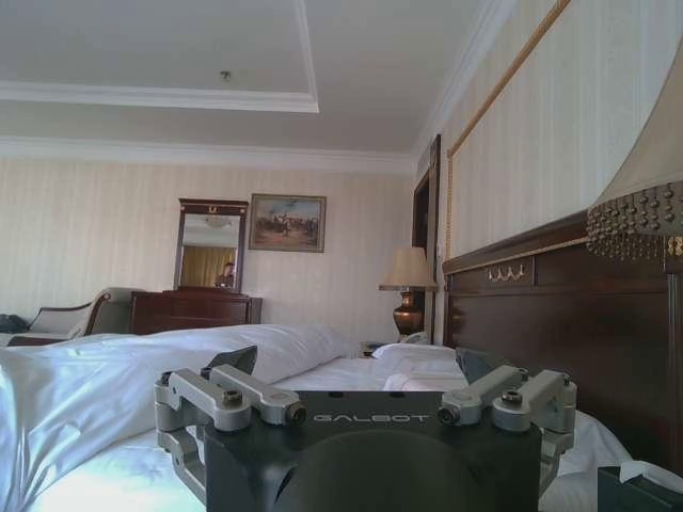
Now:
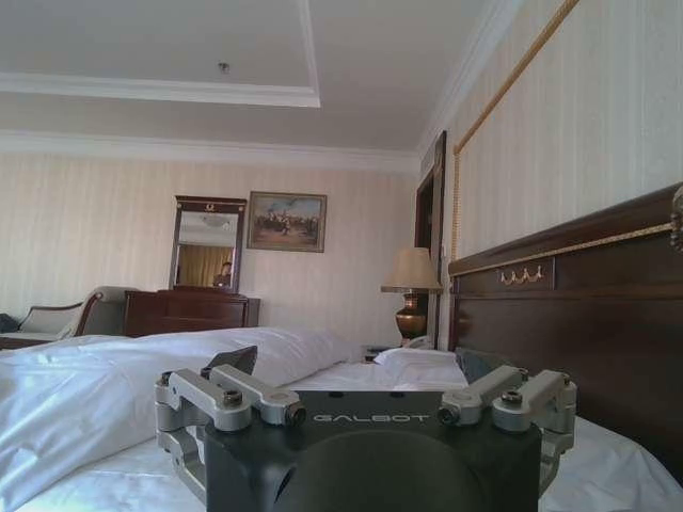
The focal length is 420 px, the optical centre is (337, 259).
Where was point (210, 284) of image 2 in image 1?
[213, 284]
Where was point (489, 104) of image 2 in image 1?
[479, 111]
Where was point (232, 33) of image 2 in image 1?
[233, 44]
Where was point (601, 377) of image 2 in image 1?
[572, 364]
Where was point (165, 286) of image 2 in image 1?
[170, 286]
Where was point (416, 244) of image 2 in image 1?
[413, 244]
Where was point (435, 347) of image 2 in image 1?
[431, 342]
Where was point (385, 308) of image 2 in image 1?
[383, 306]
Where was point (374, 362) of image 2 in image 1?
[372, 356]
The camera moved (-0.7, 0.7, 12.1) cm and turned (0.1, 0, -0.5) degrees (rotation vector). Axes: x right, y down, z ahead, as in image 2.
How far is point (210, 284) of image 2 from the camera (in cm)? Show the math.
Same point in image 1: (213, 284)
Lens distortion: small
Corrected for the turn = (213, 284) rotated by (-0.1, 0, 0.5) degrees = (213, 284)
Shift in x = 213 - 210 = 3 px, too small to triangulate
Estimated depth ~ 418.1 cm
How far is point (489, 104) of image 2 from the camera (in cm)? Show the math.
Same point in image 1: (479, 111)
Lens distortion: small
Corrected for the turn = (479, 111) rotated by (-0.1, 0, 0.5) degrees = (480, 113)
Shift in x = 480 - 489 = -9 px, too small to triangulate
Estimated depth ~ 213.7 cm
